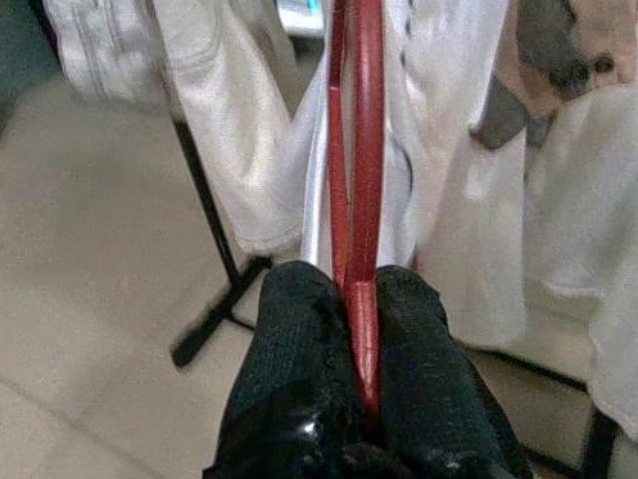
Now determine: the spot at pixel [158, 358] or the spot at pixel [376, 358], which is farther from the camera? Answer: spot at pixel [158, 358]
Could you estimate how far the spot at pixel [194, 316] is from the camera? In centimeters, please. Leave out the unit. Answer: 96.7
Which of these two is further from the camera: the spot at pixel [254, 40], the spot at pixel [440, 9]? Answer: spot at pixel [254, 40]
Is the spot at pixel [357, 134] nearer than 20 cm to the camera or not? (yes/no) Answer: Yes.
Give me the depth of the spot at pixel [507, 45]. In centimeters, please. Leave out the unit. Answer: 31.9
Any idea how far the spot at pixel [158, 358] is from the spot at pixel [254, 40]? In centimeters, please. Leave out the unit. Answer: 65.2
